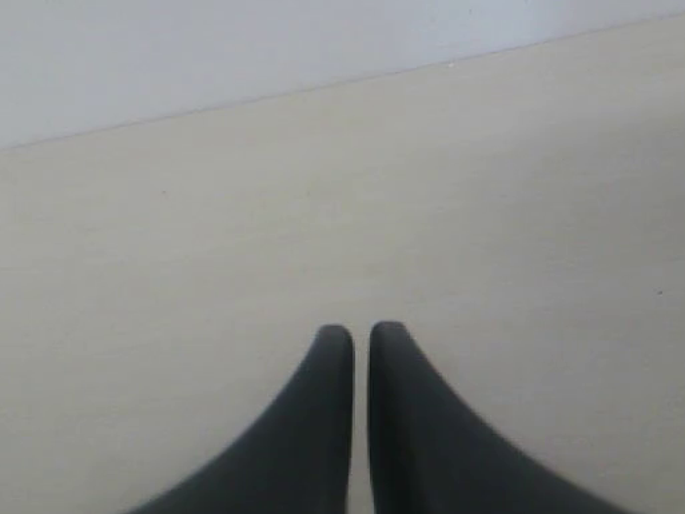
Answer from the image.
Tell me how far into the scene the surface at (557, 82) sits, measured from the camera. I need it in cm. About 57.7 cm.
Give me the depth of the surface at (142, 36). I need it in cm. About 64.5 cm.
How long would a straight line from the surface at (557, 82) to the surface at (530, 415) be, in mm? About 364 mm.
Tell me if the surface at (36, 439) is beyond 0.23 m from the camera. Yes.
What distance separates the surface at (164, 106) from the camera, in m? About 0.697 m.
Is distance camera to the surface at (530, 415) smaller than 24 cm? No.
